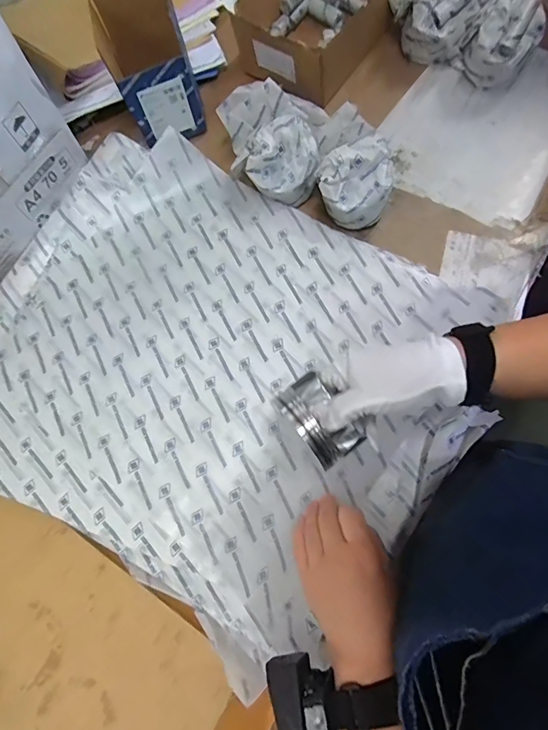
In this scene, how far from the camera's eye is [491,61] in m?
0.556

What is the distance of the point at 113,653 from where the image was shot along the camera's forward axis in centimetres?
42.6

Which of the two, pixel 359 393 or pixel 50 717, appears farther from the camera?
pixel 50 717

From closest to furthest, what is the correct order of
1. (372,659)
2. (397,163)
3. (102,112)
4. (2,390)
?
(372,659) < (2,390) < (397,163) < (102,112)

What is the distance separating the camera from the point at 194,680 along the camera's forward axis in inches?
16.23

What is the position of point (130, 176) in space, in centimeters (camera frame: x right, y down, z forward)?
(-19.0, -24.9, 54.0)

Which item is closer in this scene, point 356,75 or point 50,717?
point 50,717

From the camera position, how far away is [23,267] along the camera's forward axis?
0.534 meters

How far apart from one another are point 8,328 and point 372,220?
0.489 m

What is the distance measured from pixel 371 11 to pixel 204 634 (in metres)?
0.830

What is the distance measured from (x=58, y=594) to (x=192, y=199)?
19.92 inches

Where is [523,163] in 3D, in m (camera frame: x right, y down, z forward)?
(0.348, -0.281, 0.568)

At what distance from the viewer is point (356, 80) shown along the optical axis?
61.3 cm

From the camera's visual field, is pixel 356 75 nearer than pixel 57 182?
No

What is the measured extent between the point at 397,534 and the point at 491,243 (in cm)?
38.5

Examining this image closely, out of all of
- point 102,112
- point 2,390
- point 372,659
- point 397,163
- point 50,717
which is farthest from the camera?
point 102,112

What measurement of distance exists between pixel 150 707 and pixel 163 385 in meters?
0.329

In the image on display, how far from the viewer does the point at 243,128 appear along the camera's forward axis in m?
0.548

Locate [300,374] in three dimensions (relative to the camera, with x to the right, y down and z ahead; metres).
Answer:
(0.031, 0.011, 0.477)

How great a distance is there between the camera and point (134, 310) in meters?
0.518

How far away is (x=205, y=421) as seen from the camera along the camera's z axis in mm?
468

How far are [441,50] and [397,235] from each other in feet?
0.972

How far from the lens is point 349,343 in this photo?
0.478 m
